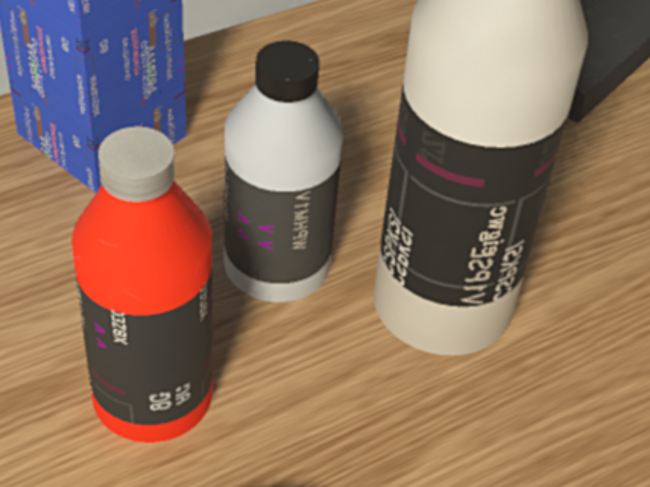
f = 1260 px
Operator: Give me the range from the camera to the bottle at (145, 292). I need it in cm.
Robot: approx. 52.3 centimeters
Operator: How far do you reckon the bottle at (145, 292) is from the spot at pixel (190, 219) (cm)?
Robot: approx. 3.6 centimeters
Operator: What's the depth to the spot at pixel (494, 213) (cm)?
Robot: approx. 57.4 centimeters
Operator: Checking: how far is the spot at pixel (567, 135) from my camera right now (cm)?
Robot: approx. 77.2 centimeters
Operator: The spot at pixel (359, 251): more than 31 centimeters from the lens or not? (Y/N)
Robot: Y
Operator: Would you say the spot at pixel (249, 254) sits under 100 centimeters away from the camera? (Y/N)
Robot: Y
